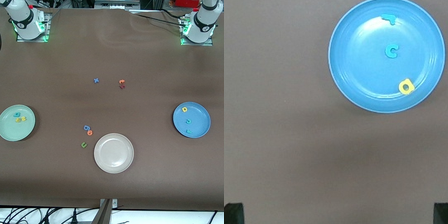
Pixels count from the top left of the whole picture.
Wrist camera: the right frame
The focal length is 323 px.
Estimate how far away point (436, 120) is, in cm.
58.8
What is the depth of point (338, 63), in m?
0.56
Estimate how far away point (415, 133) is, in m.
0.59
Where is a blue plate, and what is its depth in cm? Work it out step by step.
Position in the image: (356, 61)
Edges: (328, 55), (445, 55)
Span in the image = 445 - 328 = 117 px
Real span: about 19.9 cm
Distance = focal length * real span / span in the image = 323 * 19.9 / 117 = 54.9 cm
